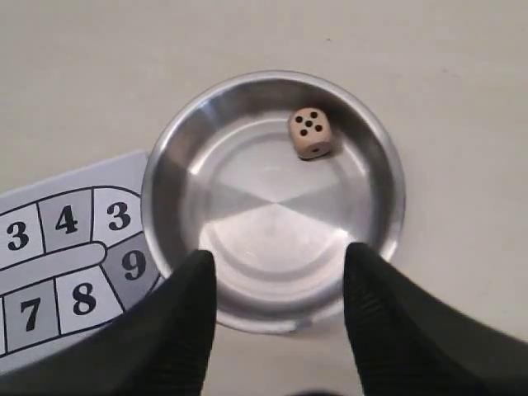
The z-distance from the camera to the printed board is 33 cm.
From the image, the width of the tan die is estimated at 3 cm.
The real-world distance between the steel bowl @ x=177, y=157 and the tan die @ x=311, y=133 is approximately 10 cm.
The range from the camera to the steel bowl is 31 cm.
